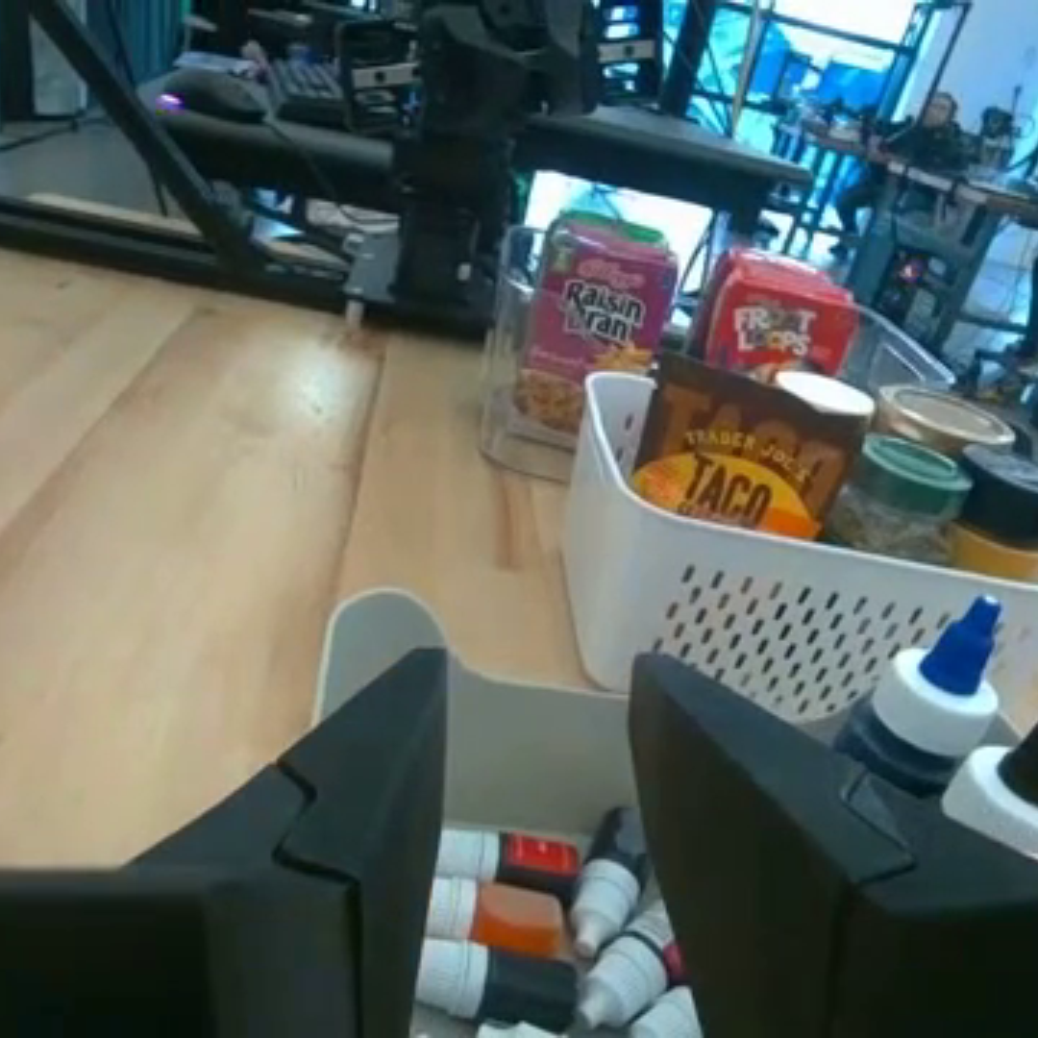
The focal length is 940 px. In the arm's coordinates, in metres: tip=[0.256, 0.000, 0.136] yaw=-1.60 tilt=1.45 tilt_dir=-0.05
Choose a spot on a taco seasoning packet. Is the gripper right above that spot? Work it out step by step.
Taco seasoning packet: pixel (751, 471)
Going straight down, the gripper lands: below the picture
Offset right in the picture ≈ 0.109 m
Offset up in the picture ≈ 0.237 m
Picture right, in the arm's axes = (cos(yaw), sin(yaw)) = (cos(-1.60), sin(-1.60)) = (-0.029, -1.000)
Picture up, in the arm's axes = (-sin(yaw), cos(yaw)) = (1.000, -0.029)
Move = offset right × picture right + offset up × picture up = 0.109 × (-0.029, -1.000) + 0.237 × (1.000, -0.029) = (0.234, -0.116) m
New position = tip + move = (0.256, 0.000) + (0.234, -0.116) = (0.490, -0.116) m
Distance to move = √(0.234² + (-0.116)²) = 0.261 m
Lined up (within 0.02 m)? 0.261 ≥ 0.02, so no
